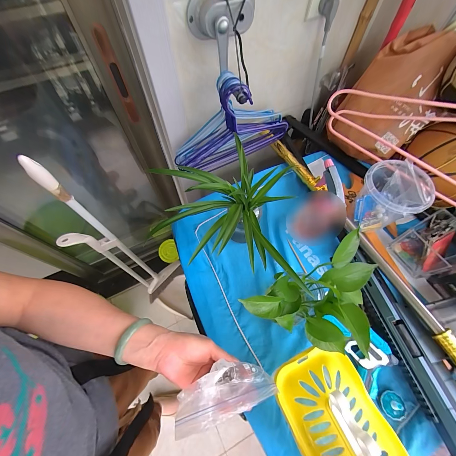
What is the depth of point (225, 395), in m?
0.269
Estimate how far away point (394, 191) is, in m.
0.430
